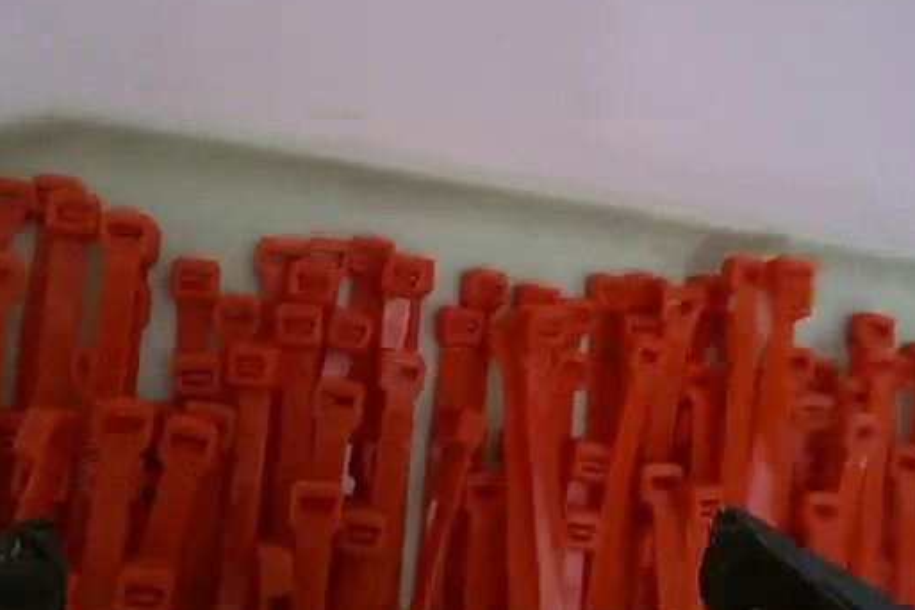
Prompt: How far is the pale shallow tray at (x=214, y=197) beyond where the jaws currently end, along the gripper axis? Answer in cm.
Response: 6.7

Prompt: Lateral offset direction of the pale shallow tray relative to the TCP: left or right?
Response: left

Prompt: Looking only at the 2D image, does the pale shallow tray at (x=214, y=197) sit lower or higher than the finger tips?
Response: higher

